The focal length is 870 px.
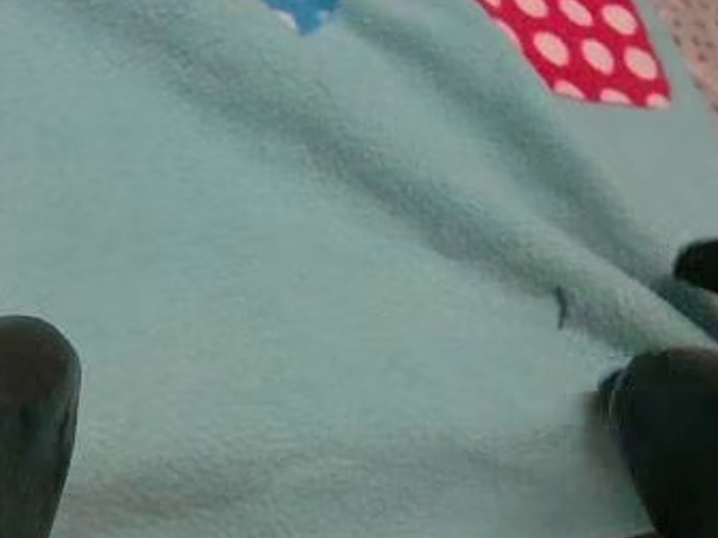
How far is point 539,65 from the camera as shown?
15.89 inches

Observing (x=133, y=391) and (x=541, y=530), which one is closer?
(x=133, y=391)

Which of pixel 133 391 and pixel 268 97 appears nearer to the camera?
pixel 133 391

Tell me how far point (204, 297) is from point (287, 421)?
4.2cm

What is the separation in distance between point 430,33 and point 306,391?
17.9 cm

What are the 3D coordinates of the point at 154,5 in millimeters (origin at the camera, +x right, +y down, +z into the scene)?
(-68, -87, 293)

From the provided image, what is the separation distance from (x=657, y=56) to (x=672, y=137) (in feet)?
0.209

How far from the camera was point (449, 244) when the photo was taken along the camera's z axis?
0.979ft

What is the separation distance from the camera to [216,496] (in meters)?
0.225

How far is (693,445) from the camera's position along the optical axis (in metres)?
0.091

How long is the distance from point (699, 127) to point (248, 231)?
269mm

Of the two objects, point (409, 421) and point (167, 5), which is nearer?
point (409, 421)

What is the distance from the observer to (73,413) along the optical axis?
0.102 m

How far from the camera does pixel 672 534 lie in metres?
0.095

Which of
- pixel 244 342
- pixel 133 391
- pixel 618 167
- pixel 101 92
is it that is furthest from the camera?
pixel 618 167

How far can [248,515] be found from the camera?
0.230m

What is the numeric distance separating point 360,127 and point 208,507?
0.474 ft

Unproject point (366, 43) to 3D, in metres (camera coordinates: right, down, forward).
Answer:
(0.003, -0.086, 0.343)

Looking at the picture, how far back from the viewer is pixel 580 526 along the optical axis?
0.942 ft

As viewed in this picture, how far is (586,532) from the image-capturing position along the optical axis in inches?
11.42

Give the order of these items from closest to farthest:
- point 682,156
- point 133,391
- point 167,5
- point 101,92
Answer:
point 133,391 → point 101,92 → point 167,5 → point 682,156

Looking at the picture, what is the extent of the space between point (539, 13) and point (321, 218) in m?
0.206

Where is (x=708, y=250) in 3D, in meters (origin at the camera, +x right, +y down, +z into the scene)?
(0.120, -0.006, 0.308)
